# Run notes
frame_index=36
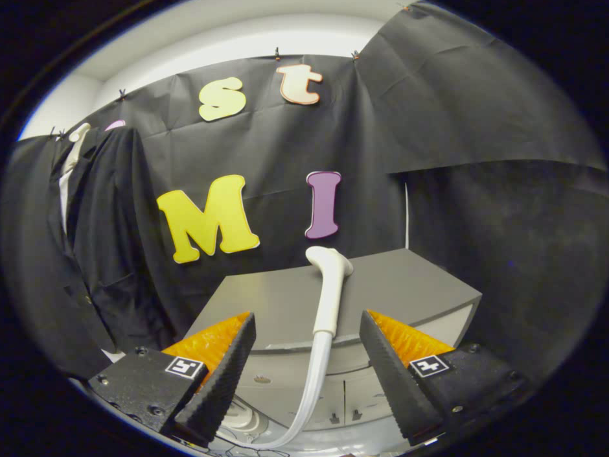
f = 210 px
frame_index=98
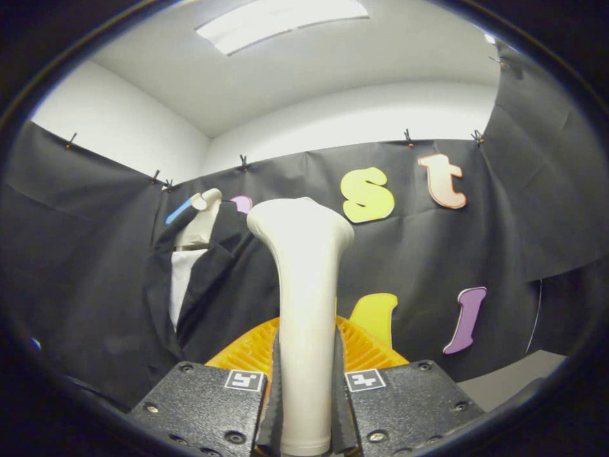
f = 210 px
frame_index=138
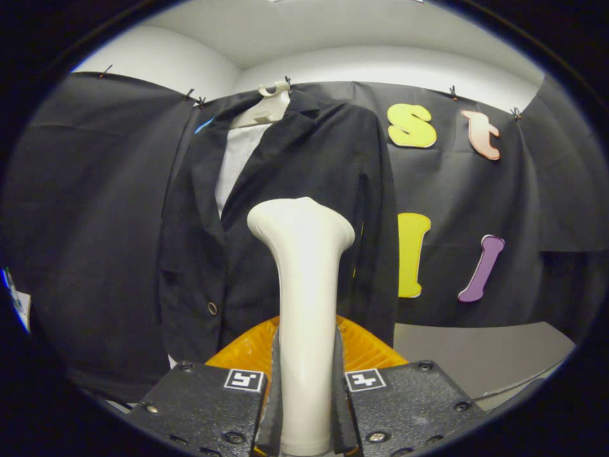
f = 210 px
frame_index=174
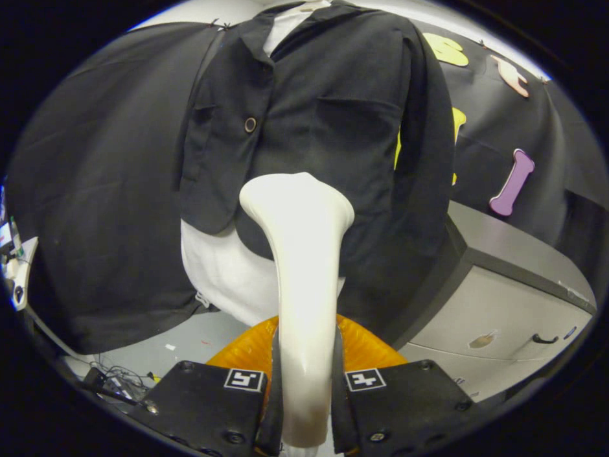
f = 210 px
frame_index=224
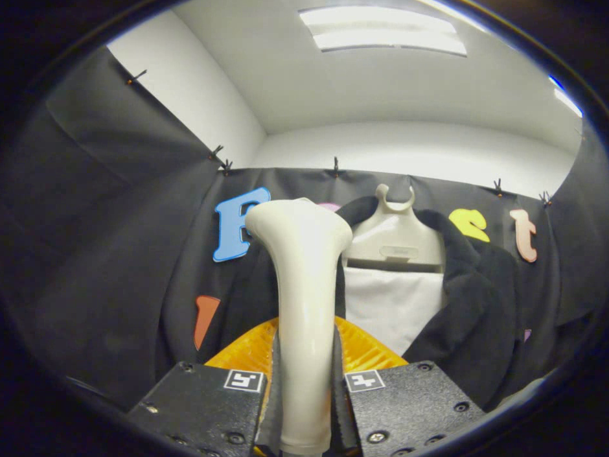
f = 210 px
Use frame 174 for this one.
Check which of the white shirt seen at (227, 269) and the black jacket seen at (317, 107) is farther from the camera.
the white shirt
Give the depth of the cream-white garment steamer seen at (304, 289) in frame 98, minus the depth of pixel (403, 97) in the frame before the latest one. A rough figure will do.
-7 cm
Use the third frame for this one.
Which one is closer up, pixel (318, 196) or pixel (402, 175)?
pixel (318, 196)
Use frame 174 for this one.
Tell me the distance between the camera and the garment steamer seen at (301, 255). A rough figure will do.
~13 cm
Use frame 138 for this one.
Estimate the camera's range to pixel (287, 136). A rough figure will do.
~28 cm
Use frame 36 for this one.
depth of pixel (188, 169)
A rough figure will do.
~66 cm
